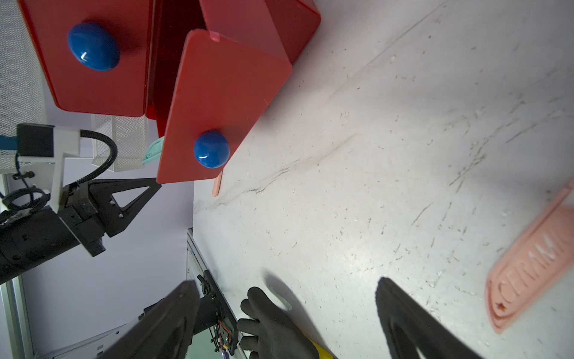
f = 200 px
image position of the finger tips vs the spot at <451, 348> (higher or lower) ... higher
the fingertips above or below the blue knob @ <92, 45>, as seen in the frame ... below
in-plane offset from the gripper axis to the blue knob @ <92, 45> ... left: 142 mm, then up: 101 mm
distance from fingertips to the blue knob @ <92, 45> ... 205 mm
